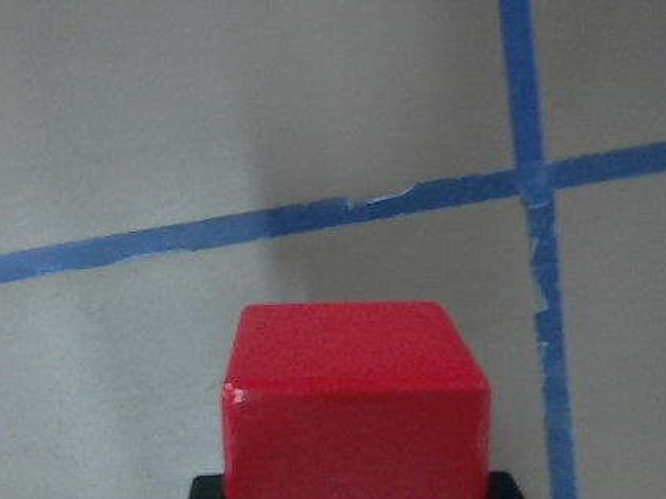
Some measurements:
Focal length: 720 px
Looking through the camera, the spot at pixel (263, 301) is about 26 cm away.
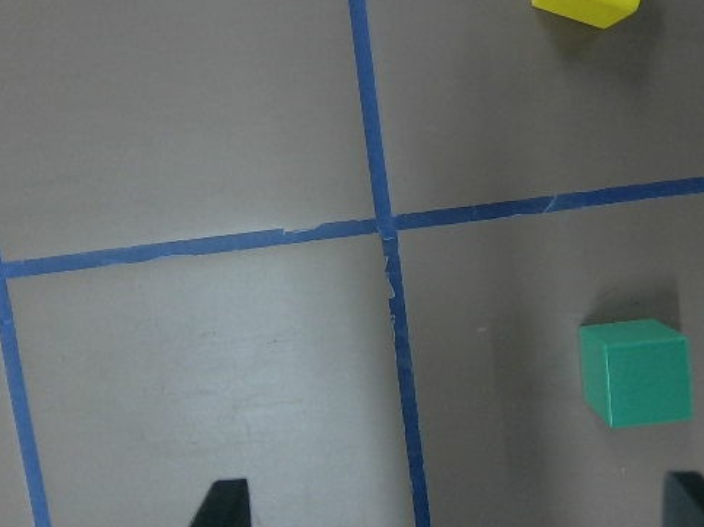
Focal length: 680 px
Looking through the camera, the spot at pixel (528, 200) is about 42 cm away.
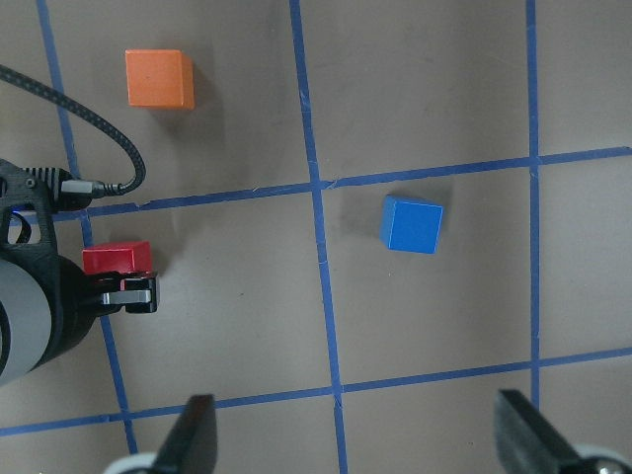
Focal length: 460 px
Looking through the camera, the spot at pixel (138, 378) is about 53 cm away.
